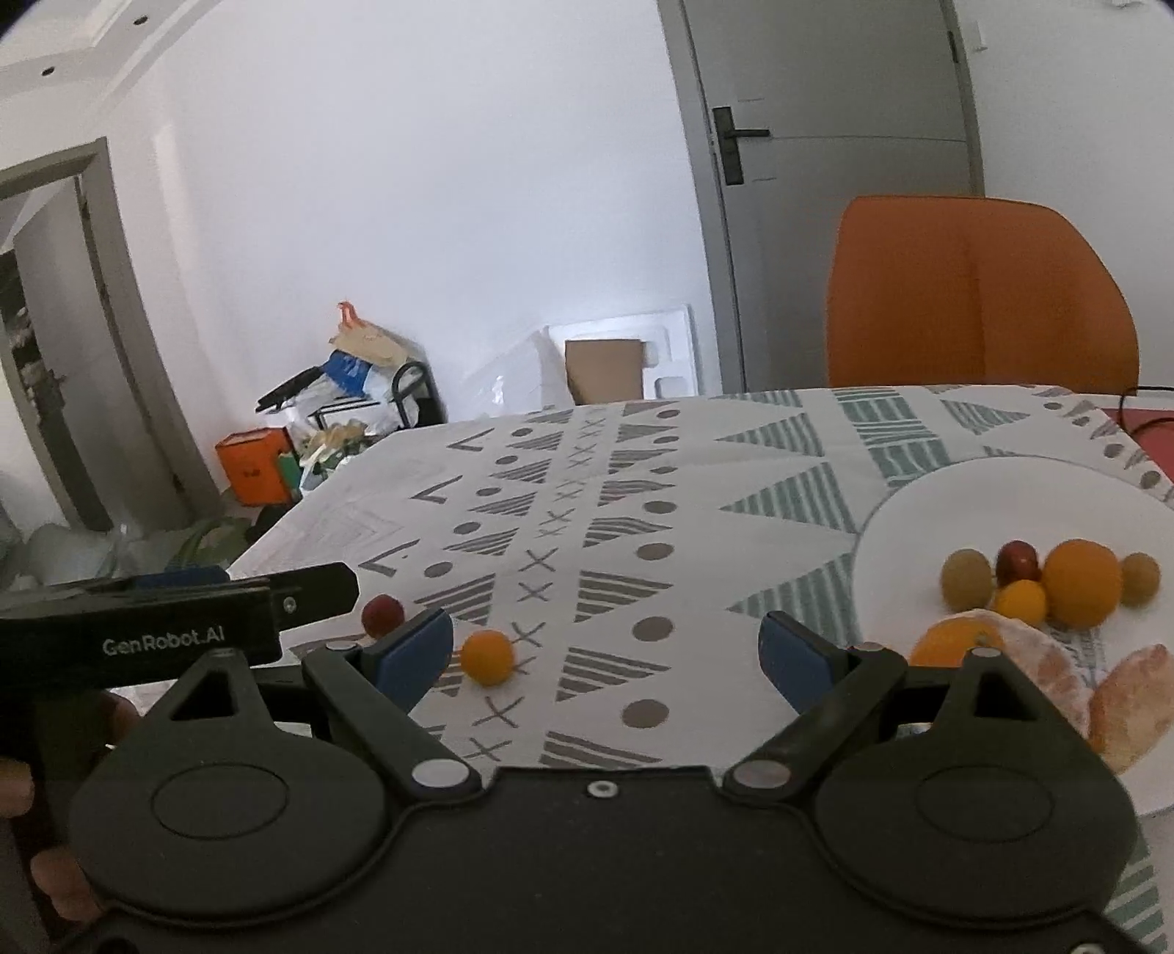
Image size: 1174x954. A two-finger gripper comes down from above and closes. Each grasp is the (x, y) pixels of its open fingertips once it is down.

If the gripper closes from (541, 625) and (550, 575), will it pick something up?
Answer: No

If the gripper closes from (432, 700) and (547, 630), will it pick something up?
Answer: Yes

